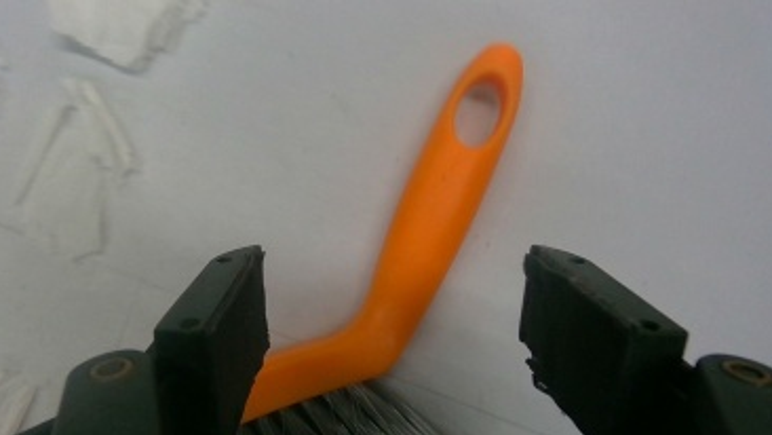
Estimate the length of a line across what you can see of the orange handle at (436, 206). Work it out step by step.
Real span ~ 12.4 cm
Edge pixels: (304, 399), (520, 85)
Span in the image = sqrt((520 - 304)**2 + (399 - 85)**2) = 381 px
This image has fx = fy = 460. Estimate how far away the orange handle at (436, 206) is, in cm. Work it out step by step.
Distance from the camera = focal length * real span / span in the image = 460 * 12.4 / 381 = 15.0 cm
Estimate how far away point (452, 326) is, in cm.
16.0
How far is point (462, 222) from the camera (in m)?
0.150
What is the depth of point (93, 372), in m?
0.066
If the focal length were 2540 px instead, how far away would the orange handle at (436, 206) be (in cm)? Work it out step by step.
Distance from the camera = focal length * real span / span in the image = 2540 * 12.4 / 381 = 82.7 cm
